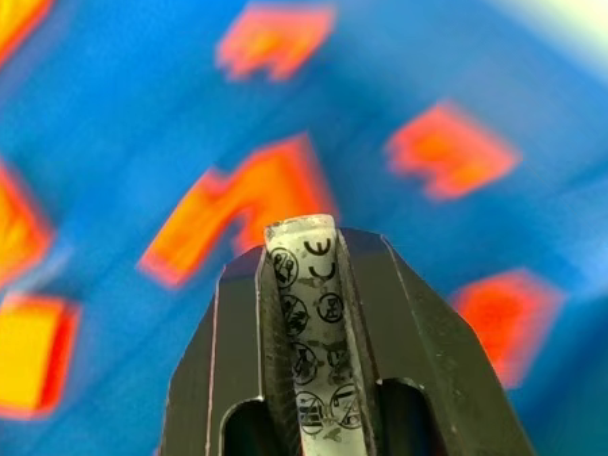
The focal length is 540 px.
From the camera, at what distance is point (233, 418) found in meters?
0.062

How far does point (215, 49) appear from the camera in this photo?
18.5 centimetres

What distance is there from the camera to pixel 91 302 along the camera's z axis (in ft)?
0.521

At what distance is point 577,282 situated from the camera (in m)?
0.172

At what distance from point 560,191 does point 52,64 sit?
0.175 m

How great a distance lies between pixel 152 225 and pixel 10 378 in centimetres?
6.1

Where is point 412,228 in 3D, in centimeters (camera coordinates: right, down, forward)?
(3.4, 0.0, 17.3)

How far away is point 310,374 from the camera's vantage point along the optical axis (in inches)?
3.76

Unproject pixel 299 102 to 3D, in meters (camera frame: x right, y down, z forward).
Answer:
(-0.002, -0.043, 0.182)

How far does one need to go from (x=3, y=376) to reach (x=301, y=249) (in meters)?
0.108

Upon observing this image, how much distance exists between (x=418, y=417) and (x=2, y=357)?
132 mm

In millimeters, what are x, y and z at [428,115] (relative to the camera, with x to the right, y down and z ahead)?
(41, -37, 182)

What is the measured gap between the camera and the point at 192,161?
0.573 ft

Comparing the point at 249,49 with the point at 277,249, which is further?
the point at 249,49

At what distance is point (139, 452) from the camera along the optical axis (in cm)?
15.2

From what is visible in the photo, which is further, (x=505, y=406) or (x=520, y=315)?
(x=520, y=315)

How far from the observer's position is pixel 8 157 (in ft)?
0.552

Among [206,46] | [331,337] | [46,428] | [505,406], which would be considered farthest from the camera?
[206,46]

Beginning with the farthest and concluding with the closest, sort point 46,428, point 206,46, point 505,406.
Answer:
point 206,46, point 46,428, point 505,406

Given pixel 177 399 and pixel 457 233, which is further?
pixel 457 233

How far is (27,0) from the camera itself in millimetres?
181
